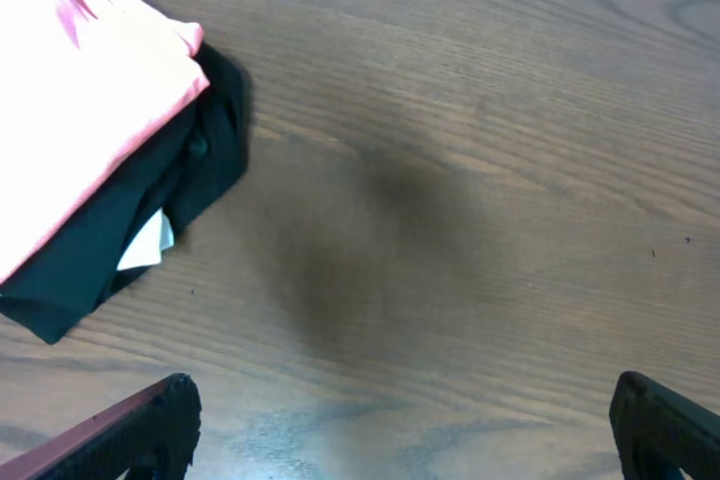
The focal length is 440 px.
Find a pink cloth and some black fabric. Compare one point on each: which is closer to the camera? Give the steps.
Pink cloth: pixel (83, 75), depth ≈ 21.4 cm
Black fabric: pixel (185, 166), depth ≈ 28.4 cm
Depths: 21.4 < 28.4
Closer: pink cloth
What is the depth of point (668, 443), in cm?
7.6
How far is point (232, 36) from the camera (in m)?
0.373
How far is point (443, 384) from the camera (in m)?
0.305
